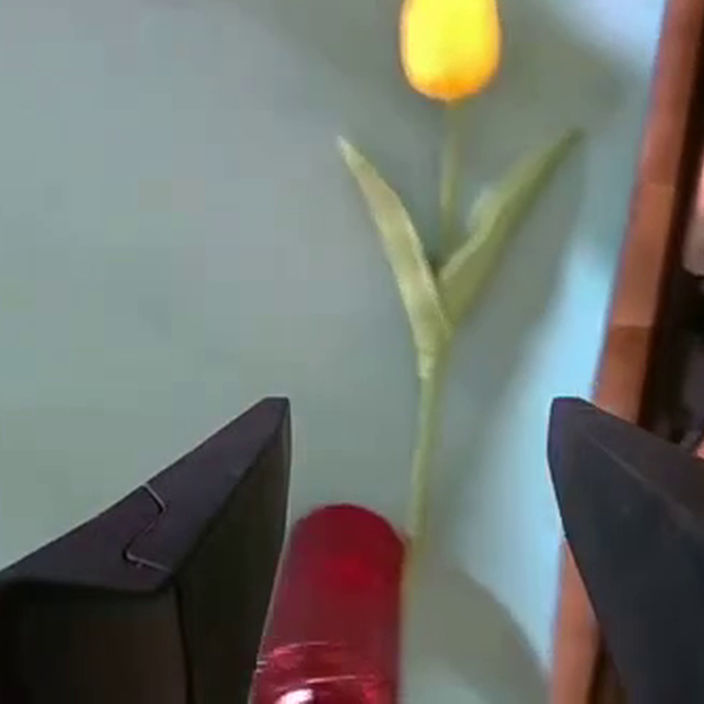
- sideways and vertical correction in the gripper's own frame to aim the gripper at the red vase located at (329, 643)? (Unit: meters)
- It's 0.027 meters left and 0.154 meters down.
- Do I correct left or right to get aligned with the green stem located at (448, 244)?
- Should be right.
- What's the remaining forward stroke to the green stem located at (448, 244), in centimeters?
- I'd say 18.2 centimeters.
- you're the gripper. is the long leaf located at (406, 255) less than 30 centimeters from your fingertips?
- yes
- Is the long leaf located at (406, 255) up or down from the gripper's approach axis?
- Shift down.
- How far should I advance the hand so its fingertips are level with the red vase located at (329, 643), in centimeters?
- That'd be 10.6 centimeters.
